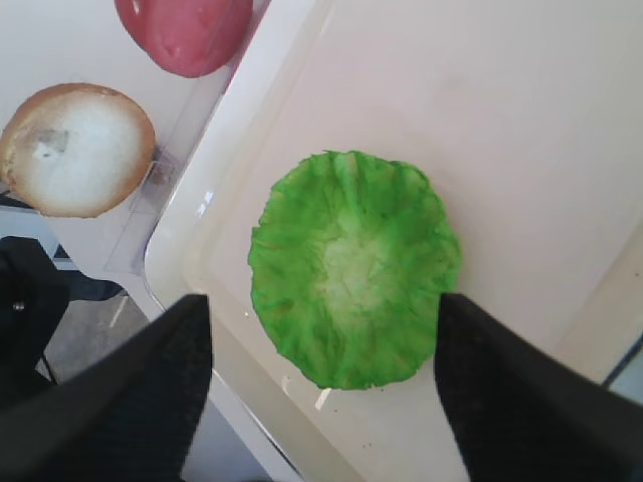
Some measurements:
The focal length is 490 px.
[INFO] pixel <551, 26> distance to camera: 23 centimeters
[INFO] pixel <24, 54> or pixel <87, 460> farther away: pixel <24, 54>
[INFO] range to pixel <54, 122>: 30 centimeters
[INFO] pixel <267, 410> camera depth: 28 centimeters
